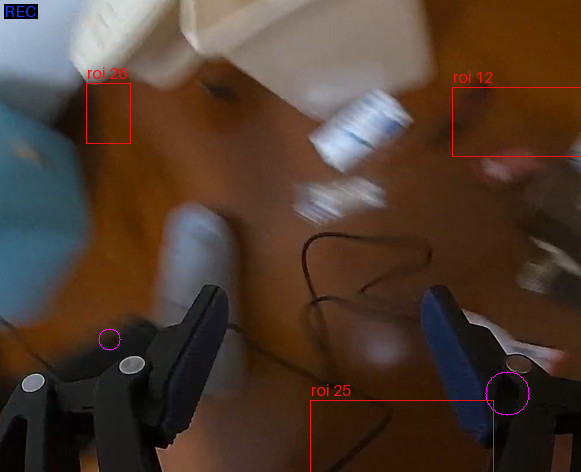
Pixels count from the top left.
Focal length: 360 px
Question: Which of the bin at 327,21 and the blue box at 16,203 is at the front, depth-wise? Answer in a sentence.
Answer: Of the bin at 327,21 and the blue box at 16,203, the shallower in depth is the bin.

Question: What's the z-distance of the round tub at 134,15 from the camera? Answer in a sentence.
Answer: Relative to the camera, the round tub at 134,15 sits at a depth of 463mm.

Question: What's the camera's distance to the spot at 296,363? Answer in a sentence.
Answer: The depth at the spot at 296,363 is 487mm.

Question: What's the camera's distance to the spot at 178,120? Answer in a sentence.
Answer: Relative to the camera, the spot at 178,120 sits at a depth of 647mm.

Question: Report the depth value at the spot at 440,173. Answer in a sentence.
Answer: Measured from the camera, the spot at 440,173 is 428mm away.

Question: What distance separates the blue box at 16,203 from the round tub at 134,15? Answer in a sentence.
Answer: Taking depth into account, the blue box at 16,203 and the round tub at 134,15 are 480mm apart.

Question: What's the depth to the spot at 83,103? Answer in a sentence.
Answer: The spot at 83,103 lies at roughly 847mm from the camera.

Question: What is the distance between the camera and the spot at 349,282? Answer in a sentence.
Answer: Judging by eye, the spot at 349,282 is 468mm from the camera.

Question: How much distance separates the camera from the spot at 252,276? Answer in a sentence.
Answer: The spot at 252,276 has a depth from the camera of 533mm.

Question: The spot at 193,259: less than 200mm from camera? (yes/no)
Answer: No.

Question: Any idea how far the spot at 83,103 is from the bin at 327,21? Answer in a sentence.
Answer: As the crow flies, the spot at 83,103 to the bin at 327,21 is 845mm.

